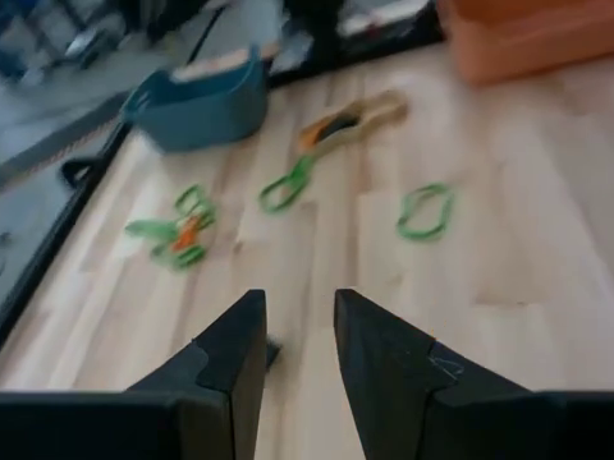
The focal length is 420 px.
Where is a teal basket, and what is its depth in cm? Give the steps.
Position in the image: (204, 113)
Edges: (132, 122), (265, 88)
Span in the image = sqrt((265 - 132)**2 + (122 - 88)**2) = 137 px
Real span ~ 19.3 cm
Distance from the camera = focal length * real span / span in the image = 420 * 19.3 / 137 = 59.2 cm
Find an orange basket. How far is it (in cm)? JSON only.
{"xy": [517, 37], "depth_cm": 43.1}
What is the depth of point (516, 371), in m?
0.27
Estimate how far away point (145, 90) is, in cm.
65.7
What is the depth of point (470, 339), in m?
0.30
